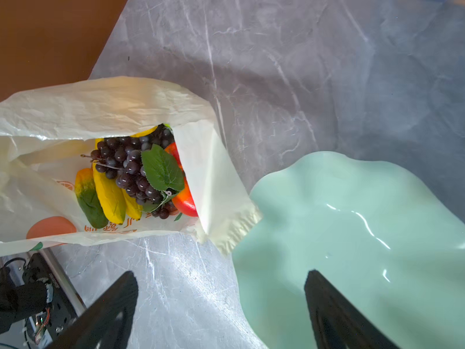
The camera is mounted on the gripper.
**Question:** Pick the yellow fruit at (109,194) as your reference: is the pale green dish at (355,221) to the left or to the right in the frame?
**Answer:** right

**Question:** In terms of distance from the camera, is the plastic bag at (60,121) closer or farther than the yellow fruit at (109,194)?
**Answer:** closer

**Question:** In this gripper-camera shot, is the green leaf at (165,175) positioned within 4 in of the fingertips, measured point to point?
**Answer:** no

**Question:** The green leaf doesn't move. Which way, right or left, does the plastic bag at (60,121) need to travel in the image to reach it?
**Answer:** right

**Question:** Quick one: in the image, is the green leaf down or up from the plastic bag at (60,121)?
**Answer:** down

